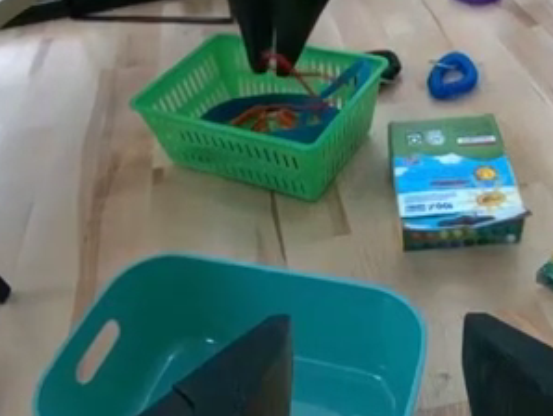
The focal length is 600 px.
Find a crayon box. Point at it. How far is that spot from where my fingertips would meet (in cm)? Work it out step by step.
Where the fingertips would meet: at (382, 335), depth ≈ 11.0 cm
Crayon box: at (459, 199), depth ≈ 35.2 cm
Forward = object depth - fingertip depth = 35.2 - 11.0 = 24.2 cm
Right of the fingertips ≈ 6.8 cm
Down from the fingertips ≈ -3.7 cm
Straight-line distance = √(forward² + right² + down²) = √(24.2² + 6.8² + (-3.7)²) = 25.4 cm
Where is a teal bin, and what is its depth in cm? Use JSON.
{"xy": [182, 301], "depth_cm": 30.8}
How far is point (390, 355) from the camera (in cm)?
28.3
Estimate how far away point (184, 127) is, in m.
0.399
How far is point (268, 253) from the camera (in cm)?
37.6
